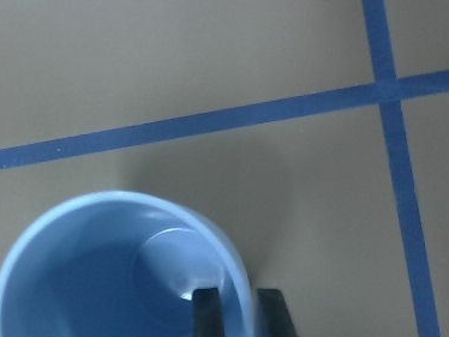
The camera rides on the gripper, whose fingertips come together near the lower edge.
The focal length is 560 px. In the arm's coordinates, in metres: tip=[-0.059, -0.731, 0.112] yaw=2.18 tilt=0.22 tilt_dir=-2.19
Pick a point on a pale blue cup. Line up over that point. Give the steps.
Pale blue cup: at (106, 293)
Where the gripper would land: (238, 325)
Offset right in the image ≈ -0.059 m
Offset up in the image ≈ -0.004 m
Image right, in the arm's axes = (cos(yaw), sin(yaw)) = (cos(2.18), sin(2.18)) = (-0.572, 0.820)
Image up, in the arm's axes = (-sin(yaw), cos(yaw)) = (-0.820, -0.572)
Move = offset right × image right + offset up × image up = -0.059 × (-0.572, 0.820) + (-0.004) × (-0.820, -0.572) = (0.037, -0.046) m
New position = tip + move = (-0.059, -0.731) + (0.037, -0.046) = (-0.022, -0.777) m
Length of the move = √(0.037² + (-0.046)²) = 0.059 m
Lined up before moving (within 0.02 m)? 0.059 ≥ 0.02, so no
